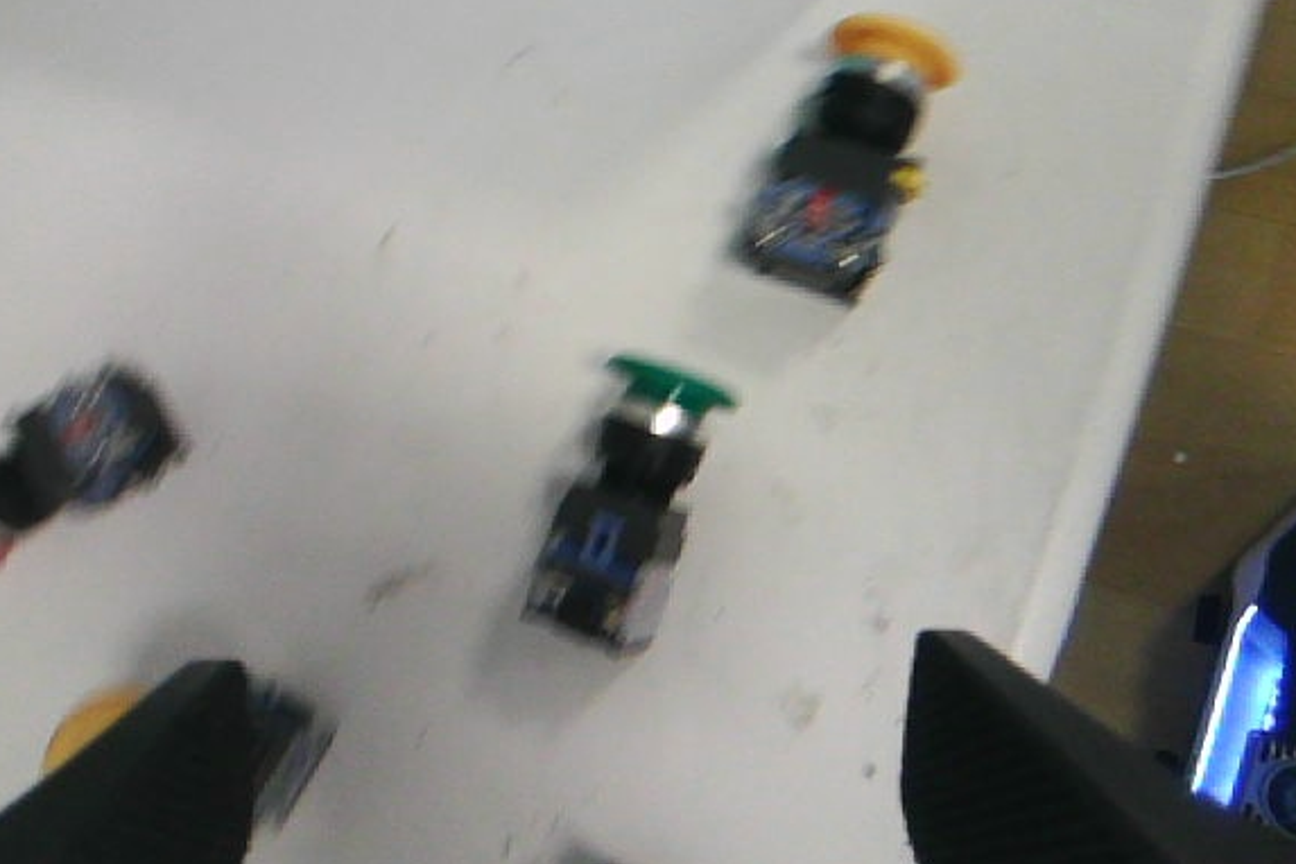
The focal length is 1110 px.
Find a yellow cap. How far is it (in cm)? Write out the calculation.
Pixel: (862, 35)
Edge pixels: (837, 24), (959, 67)
Size in pixels = √((959 − 837)² + (67 − 24)²) = 129 px
Actual size ≈ 3.6 cm
Distance = focal length × actual size / size in pixels = 1110 × 3.6 / 129 = 31.0 cm
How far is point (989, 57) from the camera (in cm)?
33.1
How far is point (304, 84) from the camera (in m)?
0.390
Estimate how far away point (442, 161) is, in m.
0.370
